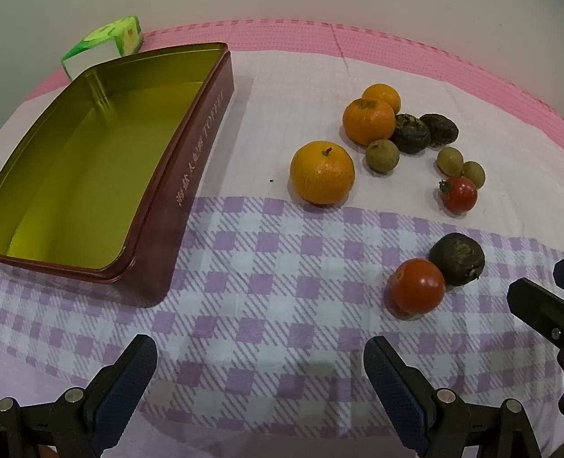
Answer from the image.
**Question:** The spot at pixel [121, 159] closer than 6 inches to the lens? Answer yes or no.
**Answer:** no

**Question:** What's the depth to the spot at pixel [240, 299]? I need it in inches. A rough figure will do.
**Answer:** 6 inches

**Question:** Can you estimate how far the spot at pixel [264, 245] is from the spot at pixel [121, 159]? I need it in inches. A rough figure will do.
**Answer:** 6 inches

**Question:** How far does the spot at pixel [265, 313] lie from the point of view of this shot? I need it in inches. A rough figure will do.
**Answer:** 6 inches

